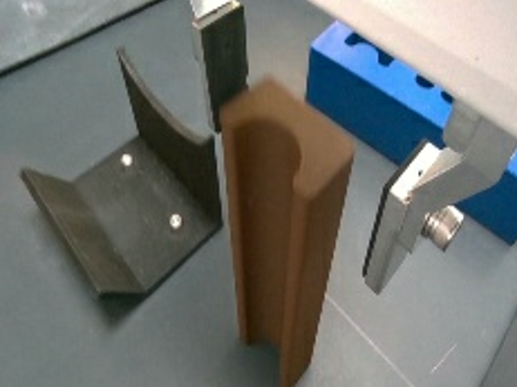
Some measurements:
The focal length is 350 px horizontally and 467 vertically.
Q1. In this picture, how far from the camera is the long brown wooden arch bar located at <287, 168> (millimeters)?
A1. 143 millimeters

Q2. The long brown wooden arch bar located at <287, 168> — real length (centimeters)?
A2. 14.7 centimeters

